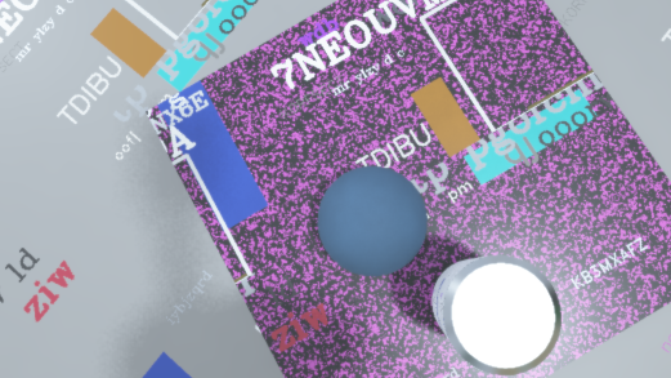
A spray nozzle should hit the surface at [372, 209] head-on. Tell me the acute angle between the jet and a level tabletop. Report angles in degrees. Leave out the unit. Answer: 82
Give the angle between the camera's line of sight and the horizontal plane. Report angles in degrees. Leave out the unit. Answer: 82
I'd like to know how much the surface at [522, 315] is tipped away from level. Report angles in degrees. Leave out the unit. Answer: 0
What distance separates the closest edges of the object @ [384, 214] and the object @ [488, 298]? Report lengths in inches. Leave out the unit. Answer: 0.8
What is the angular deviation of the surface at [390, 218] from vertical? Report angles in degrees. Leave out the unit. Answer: 69
